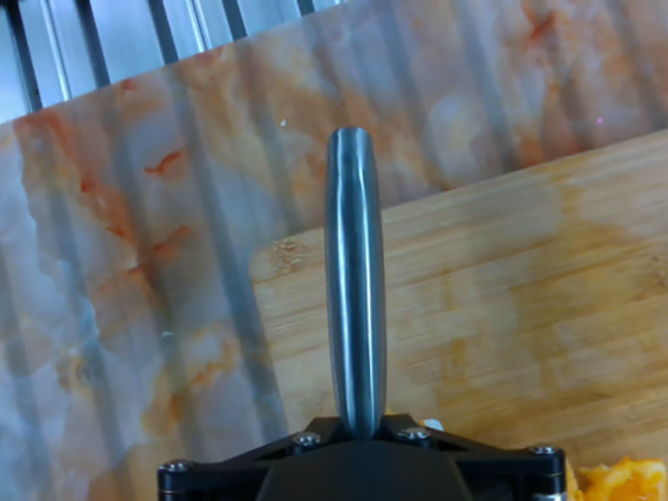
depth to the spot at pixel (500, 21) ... 0.343m
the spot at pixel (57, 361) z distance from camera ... 0.345m
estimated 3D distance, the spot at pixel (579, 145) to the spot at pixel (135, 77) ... 0.247m
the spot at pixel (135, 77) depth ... 0.361m
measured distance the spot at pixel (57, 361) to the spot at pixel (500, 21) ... 0.301m
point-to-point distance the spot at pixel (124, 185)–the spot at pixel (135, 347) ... 0.089m
